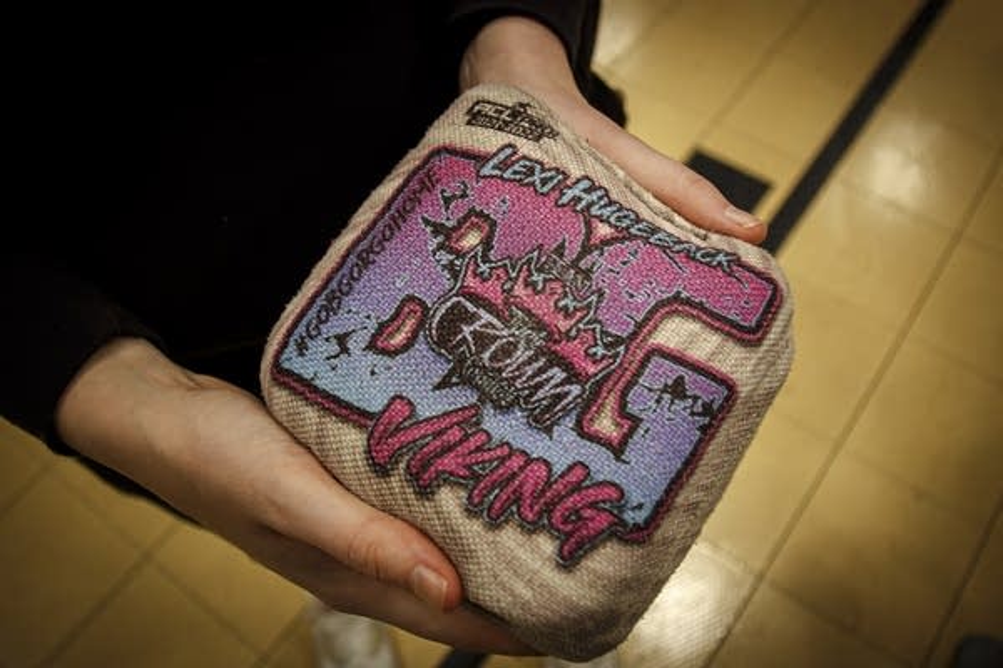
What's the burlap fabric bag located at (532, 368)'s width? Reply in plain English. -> roughly 0.145 m
